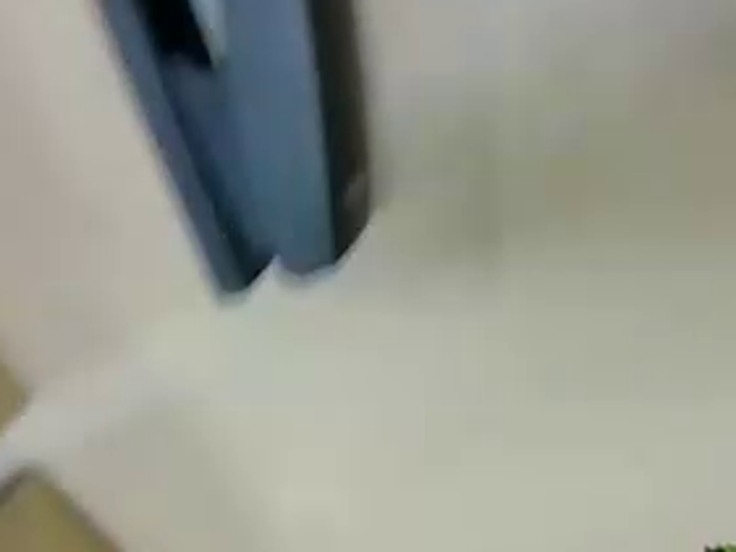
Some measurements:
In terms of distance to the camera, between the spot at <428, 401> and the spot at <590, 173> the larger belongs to the spot at <428, 401>.
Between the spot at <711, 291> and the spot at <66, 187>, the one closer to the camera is the spot at <711, 291>.
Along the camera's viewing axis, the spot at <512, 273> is 23.3 centimeters out.
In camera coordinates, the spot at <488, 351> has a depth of 24.6 centimeters.
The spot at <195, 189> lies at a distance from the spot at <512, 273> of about 7.9 centimeters.
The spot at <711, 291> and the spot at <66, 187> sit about 18.0 centimeters from each other.
